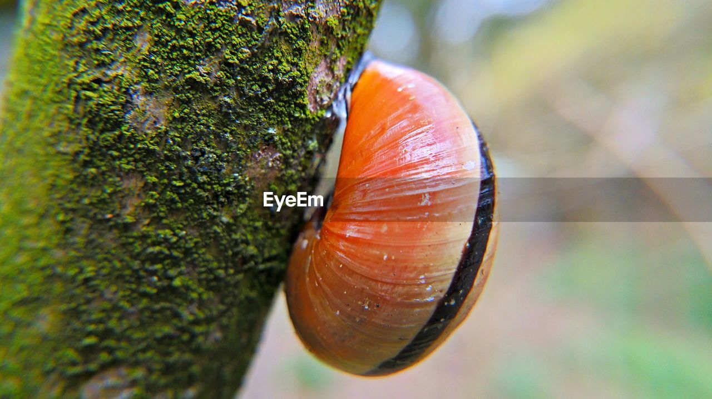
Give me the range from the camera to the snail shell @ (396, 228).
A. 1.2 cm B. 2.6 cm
B.
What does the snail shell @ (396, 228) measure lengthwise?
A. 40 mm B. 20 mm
B.
